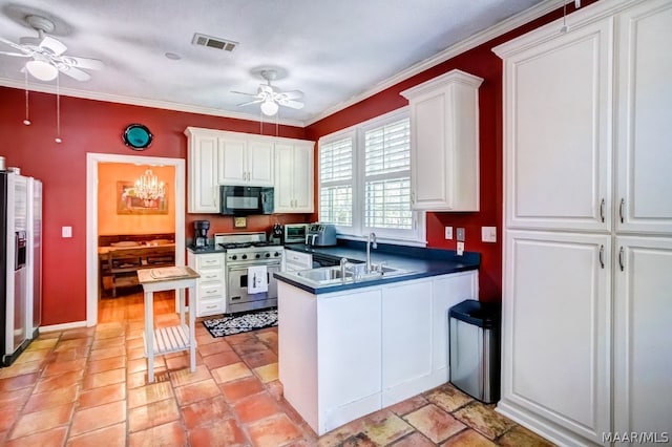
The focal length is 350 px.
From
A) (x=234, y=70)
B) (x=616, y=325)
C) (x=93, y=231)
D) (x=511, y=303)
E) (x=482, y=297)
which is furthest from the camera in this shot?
(x=93, y=231)

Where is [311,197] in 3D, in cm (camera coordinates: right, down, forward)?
(-37, -39, 530)

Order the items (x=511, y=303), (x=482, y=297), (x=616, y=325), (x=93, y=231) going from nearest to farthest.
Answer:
1. (x=616, y=325)
2. (x=511, y=303)
3. (x=482, y=297)
4. (x=93, y=231)

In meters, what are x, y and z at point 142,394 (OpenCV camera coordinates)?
(-1.42, 1.25, 2.57)

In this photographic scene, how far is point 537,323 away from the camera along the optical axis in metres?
2.11

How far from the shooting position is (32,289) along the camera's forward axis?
11.5 feet

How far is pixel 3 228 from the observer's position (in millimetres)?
2982

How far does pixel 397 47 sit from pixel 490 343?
2471 mm

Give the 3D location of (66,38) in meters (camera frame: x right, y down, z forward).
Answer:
(-2.15, -1.48, 2.80)

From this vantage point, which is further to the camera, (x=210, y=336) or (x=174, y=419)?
(x=210, y=336)

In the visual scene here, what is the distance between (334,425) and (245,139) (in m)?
3.72

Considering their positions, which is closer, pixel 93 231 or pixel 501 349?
pixel 501 349

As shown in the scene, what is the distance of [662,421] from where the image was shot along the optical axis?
5.38ft

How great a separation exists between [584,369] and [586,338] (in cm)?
17

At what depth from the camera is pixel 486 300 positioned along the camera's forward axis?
9.21 ft

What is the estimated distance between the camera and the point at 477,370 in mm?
2455

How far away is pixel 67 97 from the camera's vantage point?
3.96 metres

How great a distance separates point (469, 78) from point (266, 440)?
9.41ft

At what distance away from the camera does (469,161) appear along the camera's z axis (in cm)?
278

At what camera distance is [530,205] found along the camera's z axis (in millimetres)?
2123

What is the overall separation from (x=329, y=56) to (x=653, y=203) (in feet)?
8.52

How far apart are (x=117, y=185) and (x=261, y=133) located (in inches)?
134

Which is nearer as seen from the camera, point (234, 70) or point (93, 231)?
point (234, 70)
